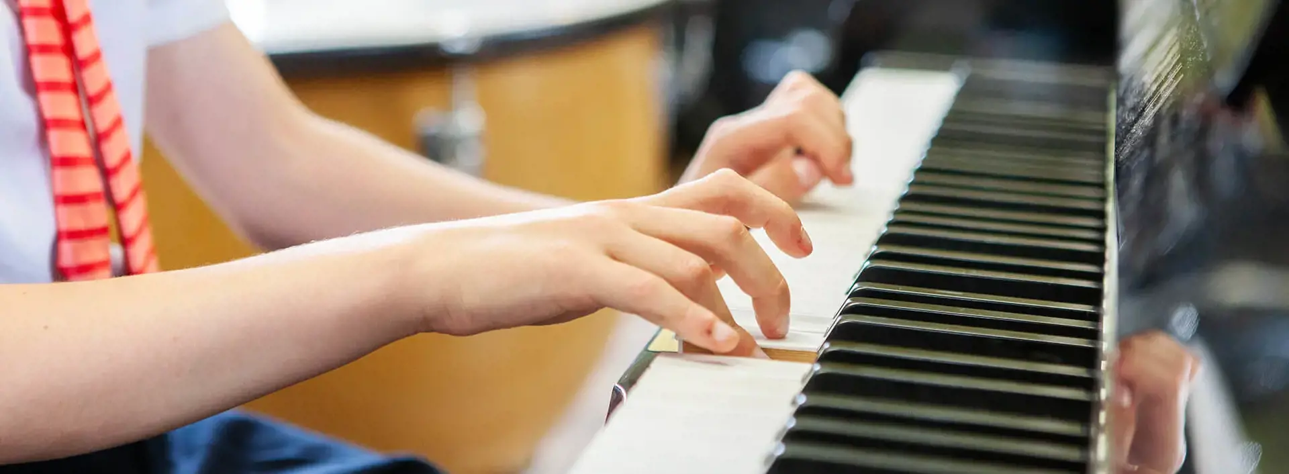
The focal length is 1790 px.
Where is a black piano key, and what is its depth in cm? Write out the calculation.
Location: (942, 417)
Edge pixels: (795, 402), (1089, 433)
Size in the image = √((1089 - 795)² + (433 - 402)²) = 296 px
True size ≈ 9.2 cm
Depth = focal length · true size / size in the image = 1790 · 9.2 / 296 = 55.6 cm
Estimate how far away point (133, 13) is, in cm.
82.1
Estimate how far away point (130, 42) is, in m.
0.821
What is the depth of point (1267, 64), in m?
0.653
